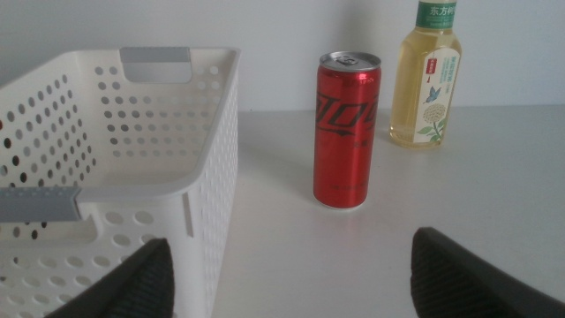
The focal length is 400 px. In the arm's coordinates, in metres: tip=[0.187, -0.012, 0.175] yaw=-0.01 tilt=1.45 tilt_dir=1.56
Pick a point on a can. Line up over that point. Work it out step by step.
Can: pixel (347, 128)
Spot straight below the gripper: below the image
Gap right in the image ≈ 0.055 m
Gap up in the image ≈ 0.230 m
Image right, in the arm's axes = (cos(yaw), sin(yaw)) = (cos(-0.01), sin(-0.01)) = (1.000, -0.010)
Image up, in the arm's axes = (-sin(yaw), cos(yaw)) = (0.010, 1.000)
Move = gap right · image right + gap up · image up = 0.055 · (1.000, -0.010) + 0.230 · (0.010, 1.000) = (0.057, 0.229) m
Goal = tip + move = (0.187, -0.012) + (0.057, 0.229) = (0.244, 0.217) m
Length of the move = √(0.057² + 0.229²) = 0.236 m
Lined up before the move (within 0.02 m)? 0.236 ≥ 0.02, so no
